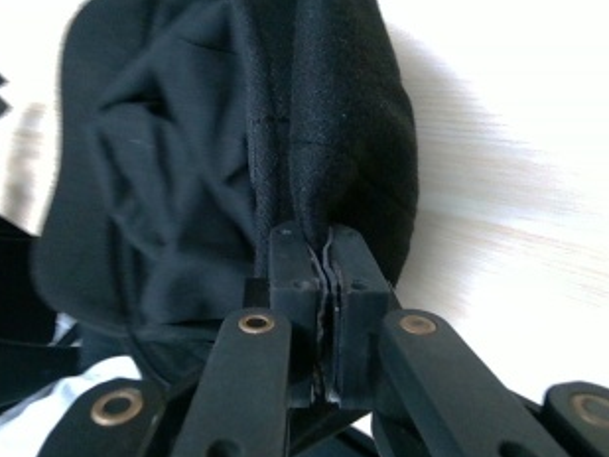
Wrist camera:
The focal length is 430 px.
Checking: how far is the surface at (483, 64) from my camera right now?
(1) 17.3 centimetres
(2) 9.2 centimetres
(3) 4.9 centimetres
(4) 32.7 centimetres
1
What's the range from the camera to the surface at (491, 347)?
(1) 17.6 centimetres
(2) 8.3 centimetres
1
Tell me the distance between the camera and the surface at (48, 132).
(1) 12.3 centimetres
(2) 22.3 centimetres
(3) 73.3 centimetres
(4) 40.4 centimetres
4
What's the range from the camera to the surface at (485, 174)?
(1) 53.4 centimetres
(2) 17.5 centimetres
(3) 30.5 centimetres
2
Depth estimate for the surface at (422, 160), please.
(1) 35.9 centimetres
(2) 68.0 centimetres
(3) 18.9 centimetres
3
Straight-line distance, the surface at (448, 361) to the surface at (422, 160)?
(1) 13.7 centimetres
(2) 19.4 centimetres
1
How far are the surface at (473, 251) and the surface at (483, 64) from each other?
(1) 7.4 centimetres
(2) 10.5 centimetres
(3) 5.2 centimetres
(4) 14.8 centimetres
1
